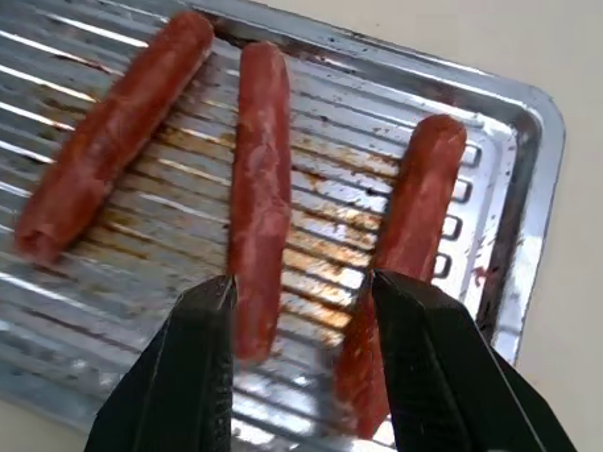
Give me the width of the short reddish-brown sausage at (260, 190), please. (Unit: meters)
0.016 metres.

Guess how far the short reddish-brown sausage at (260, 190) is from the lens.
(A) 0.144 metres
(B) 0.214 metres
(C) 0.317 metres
(A)

